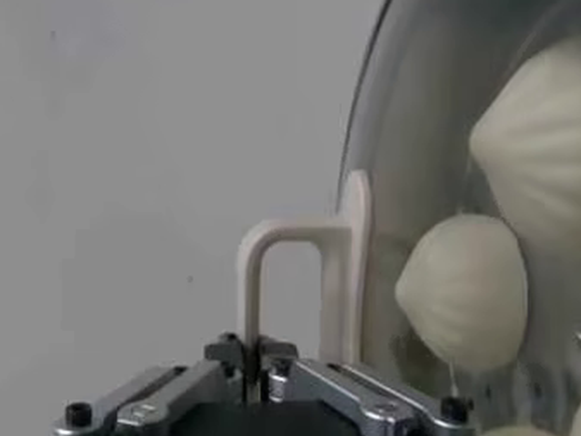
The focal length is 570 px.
What is the depth value of the spot at pixel (183, 283)? [cm] Answer in JSON.
Answer:
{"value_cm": 54}
Work out how far the spot at pixel (252, 135) is from the camera's viewpoint. [cm] Answer in JSON.
Answer:
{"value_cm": 53}
What's the distance between the spot at pixel (114, 42) and the spot at pixel (252, 135)? [cm] Answer in JSON.
Answer:
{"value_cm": 15}
Which is at a greater distance from the camera, the spot at pixel (180, 169) or the spot at pixel (533, 395)? Answer in JSON.
Answer:
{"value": "spot at pixel (180, 169)"}
Give me the depth of the spot at pixel (438, 345). [cm] Answer in JSON.
Answer:
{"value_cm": 29}
From the spot at pixel (438, 345), how far is the spot at pixel (183, 283)? [cm] Answer in JSON.
Answer:
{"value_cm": 31}
What depth would a depth sensor at the camera report for the spot at pixel (114, 42)? [cm] Answer in JSON.
Answer:
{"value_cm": 50}
